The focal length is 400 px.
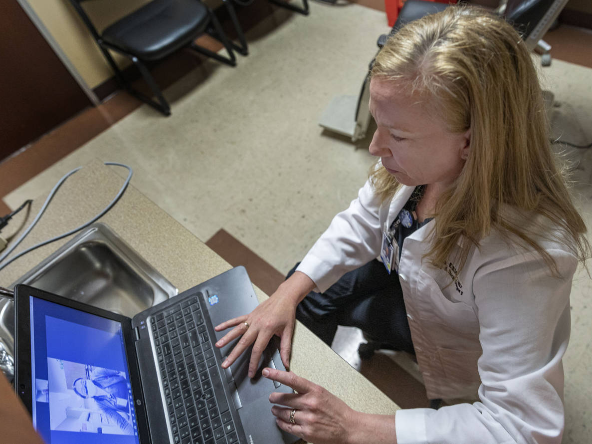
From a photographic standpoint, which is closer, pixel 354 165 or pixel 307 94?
pixel 354 165

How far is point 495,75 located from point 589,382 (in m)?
1.27

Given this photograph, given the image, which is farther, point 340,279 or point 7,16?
point 7,16

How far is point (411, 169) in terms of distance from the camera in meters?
0.67

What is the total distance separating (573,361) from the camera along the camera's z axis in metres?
1.37

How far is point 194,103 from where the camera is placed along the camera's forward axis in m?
2.60

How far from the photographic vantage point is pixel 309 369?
744 mm

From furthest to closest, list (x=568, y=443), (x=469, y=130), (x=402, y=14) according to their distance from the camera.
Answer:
(x=402, y=14), (x=568, y=443), (x=469, y=130)

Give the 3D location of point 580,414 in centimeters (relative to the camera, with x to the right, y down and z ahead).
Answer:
(91, 61, 126)

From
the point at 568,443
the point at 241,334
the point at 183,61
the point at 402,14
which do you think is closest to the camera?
the point at 241,334

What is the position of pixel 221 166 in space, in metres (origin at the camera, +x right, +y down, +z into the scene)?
(-0.42, -0.31, 2.21)

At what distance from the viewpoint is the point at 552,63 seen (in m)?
2.22

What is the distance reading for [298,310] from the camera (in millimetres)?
1144

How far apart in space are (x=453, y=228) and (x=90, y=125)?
258 centimetres

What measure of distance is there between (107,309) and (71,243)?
0.19m

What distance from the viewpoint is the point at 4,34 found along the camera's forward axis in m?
2.22

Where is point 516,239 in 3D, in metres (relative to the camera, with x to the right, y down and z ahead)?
(0.35, 0.03, 0.64)

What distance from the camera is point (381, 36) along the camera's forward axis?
1.84 m

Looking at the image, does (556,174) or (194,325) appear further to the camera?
(194,325)

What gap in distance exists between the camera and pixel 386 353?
143 cm

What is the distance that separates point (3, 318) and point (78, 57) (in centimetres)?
222

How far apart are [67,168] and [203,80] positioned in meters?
1.05

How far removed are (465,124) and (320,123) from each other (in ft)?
5.42
